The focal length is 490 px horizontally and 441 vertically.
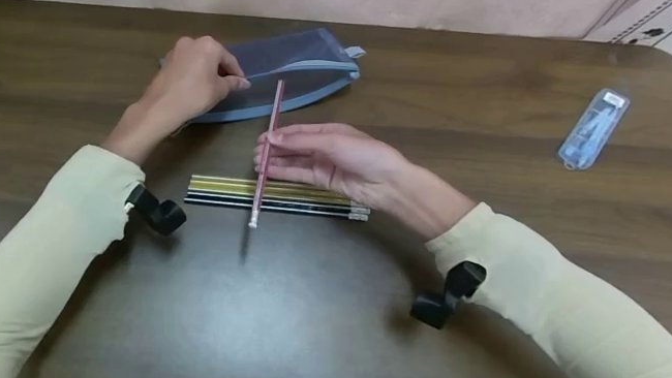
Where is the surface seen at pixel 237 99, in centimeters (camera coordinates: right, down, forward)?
(-11.3, -11.5, 55.7)

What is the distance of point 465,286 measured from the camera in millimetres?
428

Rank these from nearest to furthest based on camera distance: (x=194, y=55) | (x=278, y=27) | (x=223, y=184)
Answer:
(x=194, y=55), (x=223, y=184), (x=278, y=27)

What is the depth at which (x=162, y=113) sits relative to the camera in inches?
15.55

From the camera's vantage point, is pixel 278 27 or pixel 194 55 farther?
pixel 278 27

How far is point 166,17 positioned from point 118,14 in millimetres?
66

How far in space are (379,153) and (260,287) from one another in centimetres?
18.0

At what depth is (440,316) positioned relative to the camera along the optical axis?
16.43 inches

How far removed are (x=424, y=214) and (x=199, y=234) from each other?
0.214 metres

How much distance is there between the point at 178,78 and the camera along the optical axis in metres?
0.410

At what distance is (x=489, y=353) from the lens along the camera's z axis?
0.508 m

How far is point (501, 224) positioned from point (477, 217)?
17 mm

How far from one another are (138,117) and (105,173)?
0.062 metres

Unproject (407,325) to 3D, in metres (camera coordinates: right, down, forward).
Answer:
(0.061, 0.137, 0.500)

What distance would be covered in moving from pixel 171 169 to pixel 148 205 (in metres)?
0.120

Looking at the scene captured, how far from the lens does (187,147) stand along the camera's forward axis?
52.1 centimetres

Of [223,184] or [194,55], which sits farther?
[223,184]

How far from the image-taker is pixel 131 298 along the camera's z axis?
44.4cm

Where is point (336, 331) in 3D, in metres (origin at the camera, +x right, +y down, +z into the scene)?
(-0.003, 0.142, 0.478)

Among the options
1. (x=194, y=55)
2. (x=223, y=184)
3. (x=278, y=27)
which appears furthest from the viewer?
(x=278, y=27)

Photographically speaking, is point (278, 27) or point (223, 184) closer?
point (223, 184)

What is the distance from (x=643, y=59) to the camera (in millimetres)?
713

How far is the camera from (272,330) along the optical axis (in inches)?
18.22
